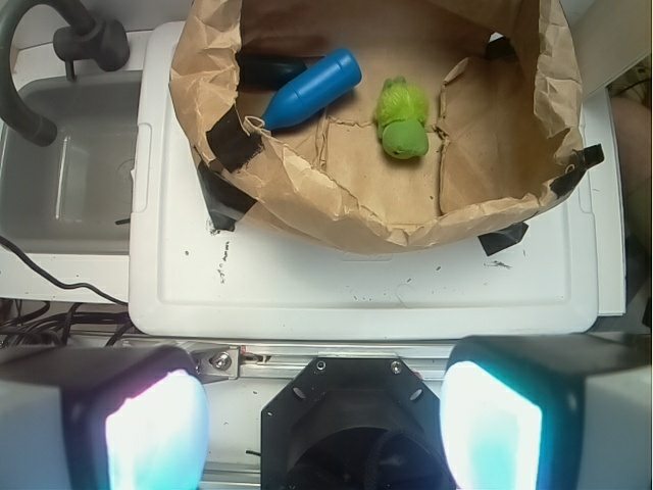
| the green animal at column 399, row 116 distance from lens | 0.275 m |
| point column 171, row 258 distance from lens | 0.296 m |
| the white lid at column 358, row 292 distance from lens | 0.288 m |
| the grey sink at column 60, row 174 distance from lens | 0.345 m |
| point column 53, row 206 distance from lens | 0.343 m |
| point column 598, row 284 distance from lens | 0.281 m |
